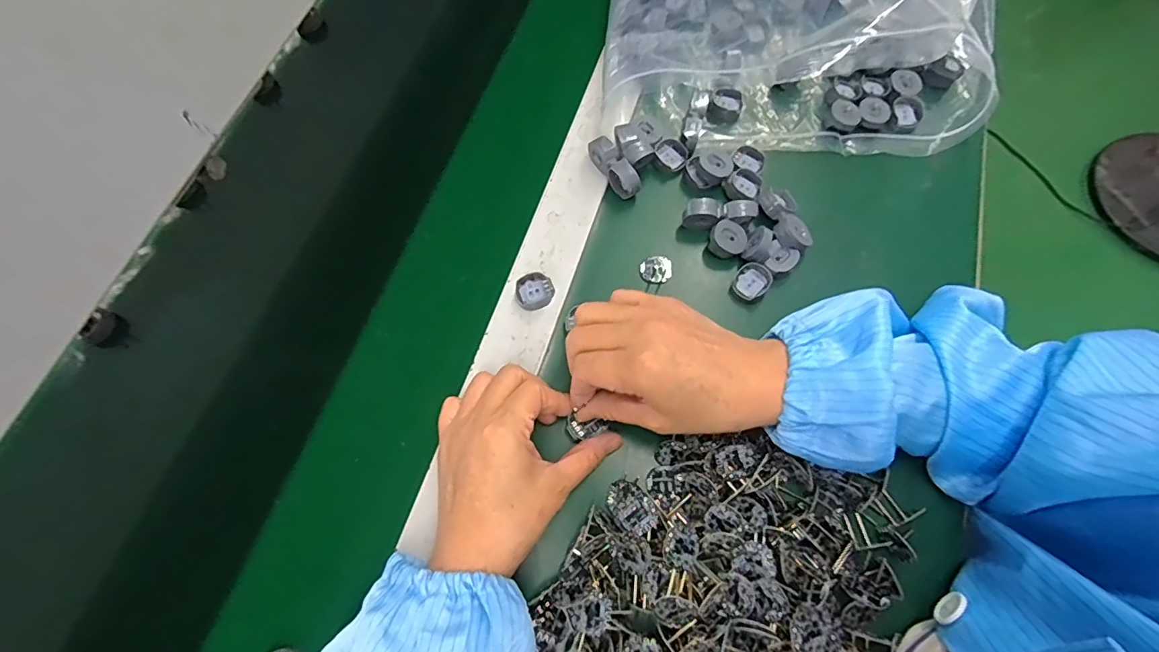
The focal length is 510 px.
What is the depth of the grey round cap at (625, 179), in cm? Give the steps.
Endpoints: (614, 161), (632, 197)
Real size ≈ 3.4 cm
Apparent size = √((632 − 614)² + (197 − 161)²) = 40 px
Distance = focal length × real size ÷ apparent size = 510 × 3.4 ÷ 40 = 43.4 cm
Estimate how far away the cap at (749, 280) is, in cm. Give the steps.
Endpoints: (764, 266), (737, 298)
Real size ≈ 3.2 cm
Apparent size = √((764 − 737)² + (298 − 266)²) = 42 px
Distance = focal length × real size ÷ apparent size = 510 × 3.2 ÷ 42 = 38.9 cm
